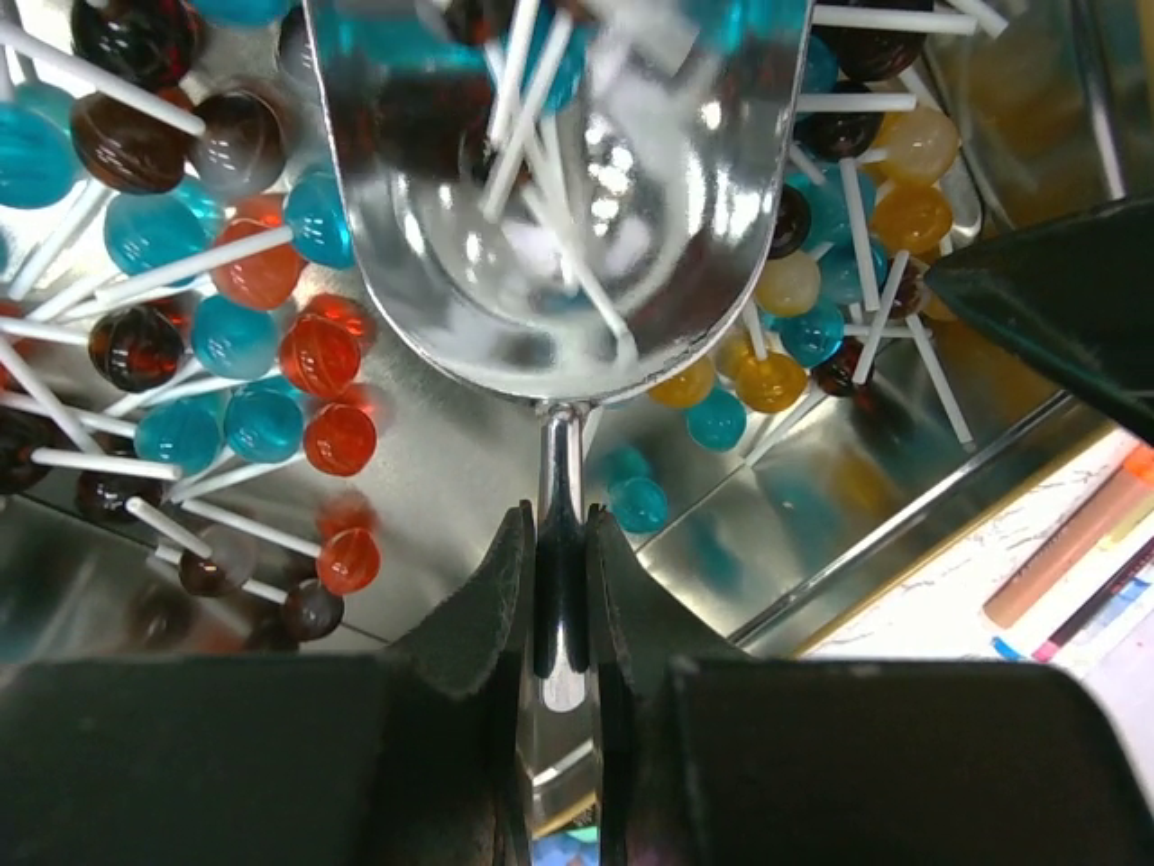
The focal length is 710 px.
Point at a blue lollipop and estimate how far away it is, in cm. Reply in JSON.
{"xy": [235, 338], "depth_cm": 12.2}
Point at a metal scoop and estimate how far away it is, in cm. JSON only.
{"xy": [671, 161], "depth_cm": 9.8}
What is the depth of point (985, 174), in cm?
14.6
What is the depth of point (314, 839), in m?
0.030
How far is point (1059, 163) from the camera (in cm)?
13.5
